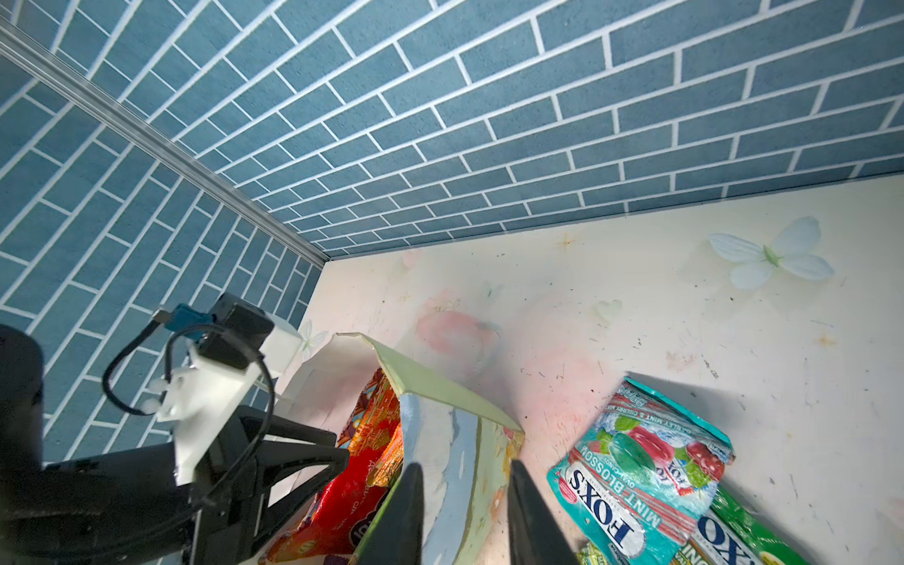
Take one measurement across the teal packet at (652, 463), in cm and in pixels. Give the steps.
Real size ≈ 16.1 cm
Opposite edges: (590, 539), (694, 414)
Apparent size = sqrt((694 - 590)^2 + (539 - 414)^2) = 163 px
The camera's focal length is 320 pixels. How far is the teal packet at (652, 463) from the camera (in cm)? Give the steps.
Distance from the camera = focal length * real size / apparent size = 320 * 16.1 / 163 = 31.6 cm
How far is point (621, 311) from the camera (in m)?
0.445
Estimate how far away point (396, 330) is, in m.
0.640
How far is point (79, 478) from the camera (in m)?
0.143
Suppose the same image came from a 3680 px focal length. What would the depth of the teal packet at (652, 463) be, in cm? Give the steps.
Distance from the camera = focal length * real size / apparent size = 3680 * 16.1 / 163 = 363.5 cm
